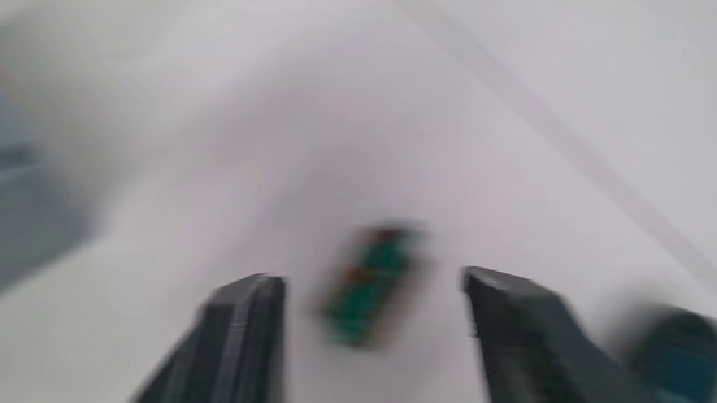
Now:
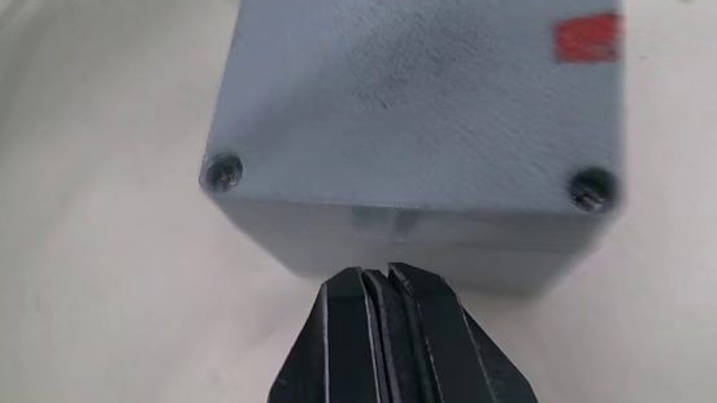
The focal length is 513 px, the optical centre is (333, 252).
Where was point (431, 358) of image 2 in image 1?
on the gripper
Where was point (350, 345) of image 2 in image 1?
on the gripper
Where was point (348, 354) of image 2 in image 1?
on the gripper
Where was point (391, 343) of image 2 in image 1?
on the gripper
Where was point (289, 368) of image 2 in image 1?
on the gripper
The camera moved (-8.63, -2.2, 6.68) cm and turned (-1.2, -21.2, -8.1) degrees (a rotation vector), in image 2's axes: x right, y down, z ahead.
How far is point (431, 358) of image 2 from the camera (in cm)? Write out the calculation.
Match in image 1: it moves with the camera, so can't triangulate
Depth by eye ≈ 6.8 cm
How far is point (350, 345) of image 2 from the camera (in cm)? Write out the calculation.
Match in image 1: it moves with the camera, so can't triangulate
Depth by eye ≈ 7.2 cm
